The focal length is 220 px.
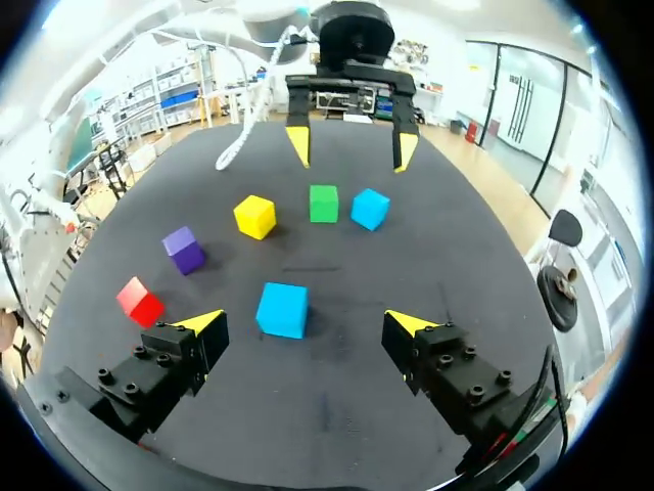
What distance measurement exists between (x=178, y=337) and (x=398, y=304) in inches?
6.51

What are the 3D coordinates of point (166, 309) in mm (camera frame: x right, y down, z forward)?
(-135, 67, 158)

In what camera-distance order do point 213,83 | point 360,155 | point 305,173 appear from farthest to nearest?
point 213,83, point 360,155, point 305,173

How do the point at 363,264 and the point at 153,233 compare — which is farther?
the point at 153,233

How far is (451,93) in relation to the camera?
3037 mm

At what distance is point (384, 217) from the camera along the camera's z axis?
0.248 metres

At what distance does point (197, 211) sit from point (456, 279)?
1.044 feet

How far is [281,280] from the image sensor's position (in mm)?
188

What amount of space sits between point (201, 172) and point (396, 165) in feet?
1.026

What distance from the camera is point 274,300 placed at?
142 mm

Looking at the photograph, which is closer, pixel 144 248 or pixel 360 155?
pixel 144 248

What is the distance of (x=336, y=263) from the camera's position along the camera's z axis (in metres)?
0.202

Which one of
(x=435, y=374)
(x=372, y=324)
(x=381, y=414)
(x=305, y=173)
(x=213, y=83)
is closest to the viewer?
(x=435, y=374)

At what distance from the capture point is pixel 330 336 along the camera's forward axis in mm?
152

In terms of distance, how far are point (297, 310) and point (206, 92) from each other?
456.3 centimetres

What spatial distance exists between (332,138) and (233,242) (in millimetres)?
326

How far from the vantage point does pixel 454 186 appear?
312 millimetres

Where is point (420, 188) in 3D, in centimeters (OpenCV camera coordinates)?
(16.9, -7.6, 30.0)

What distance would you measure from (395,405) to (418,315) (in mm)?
80

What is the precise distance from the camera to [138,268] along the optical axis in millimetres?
187

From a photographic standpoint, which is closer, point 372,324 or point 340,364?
point 340,364

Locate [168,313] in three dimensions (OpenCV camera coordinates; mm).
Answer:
(-131, 69, 156)

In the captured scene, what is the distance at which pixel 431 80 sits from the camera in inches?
117.31
